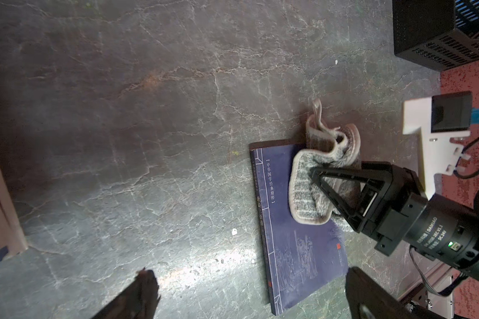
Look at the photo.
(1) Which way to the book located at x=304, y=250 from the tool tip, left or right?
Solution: right
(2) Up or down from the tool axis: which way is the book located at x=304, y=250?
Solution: down
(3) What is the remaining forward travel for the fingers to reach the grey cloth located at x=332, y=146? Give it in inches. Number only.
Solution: 5.5
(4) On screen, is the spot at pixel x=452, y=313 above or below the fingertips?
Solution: below
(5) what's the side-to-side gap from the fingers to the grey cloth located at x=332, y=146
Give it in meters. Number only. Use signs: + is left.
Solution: -0.090
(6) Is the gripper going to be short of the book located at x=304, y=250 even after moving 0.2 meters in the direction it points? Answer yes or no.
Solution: no
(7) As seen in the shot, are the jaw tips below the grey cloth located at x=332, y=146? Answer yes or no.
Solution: yes
